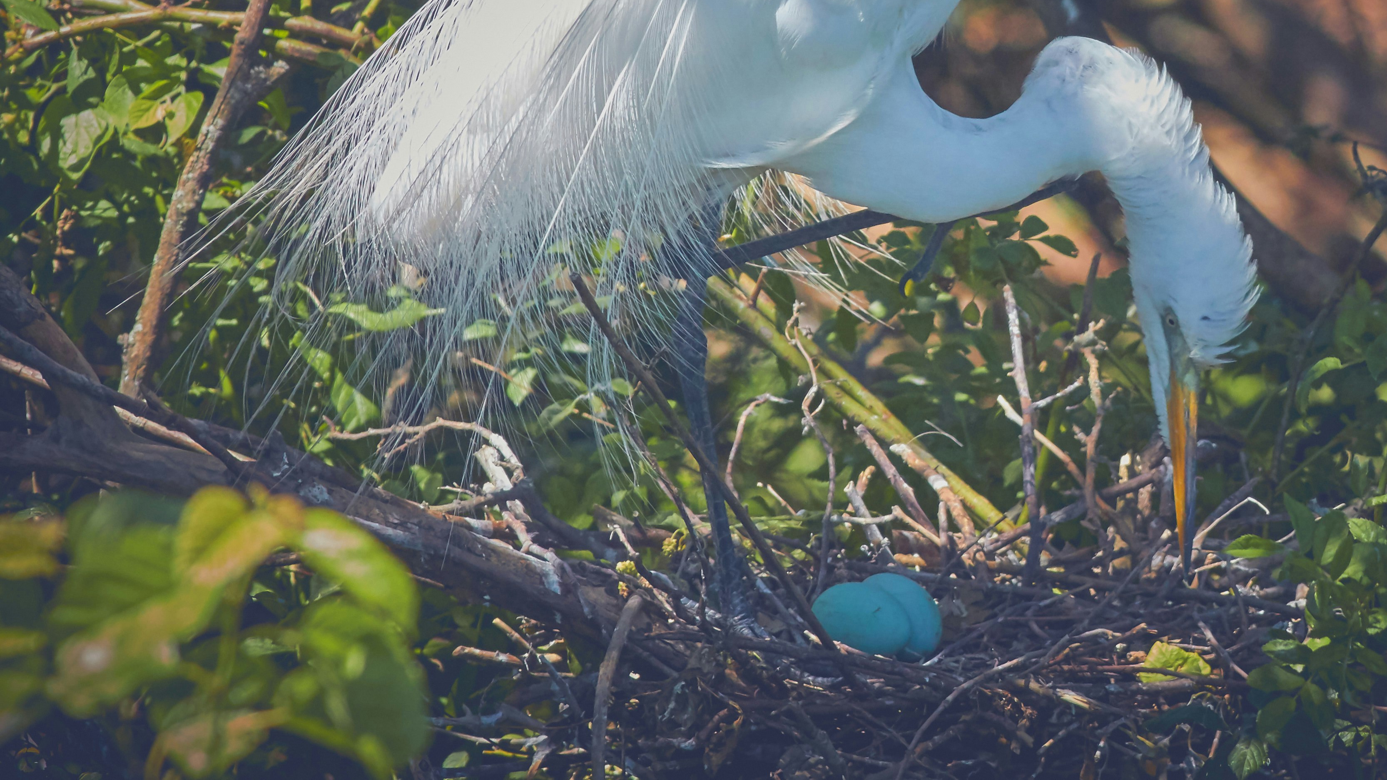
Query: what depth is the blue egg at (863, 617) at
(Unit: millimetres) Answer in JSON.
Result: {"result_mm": 852}
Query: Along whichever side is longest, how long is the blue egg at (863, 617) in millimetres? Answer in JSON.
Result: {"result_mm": 60}
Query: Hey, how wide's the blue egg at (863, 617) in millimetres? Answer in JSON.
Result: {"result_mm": 37}
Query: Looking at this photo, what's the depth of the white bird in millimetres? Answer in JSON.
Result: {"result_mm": 837}
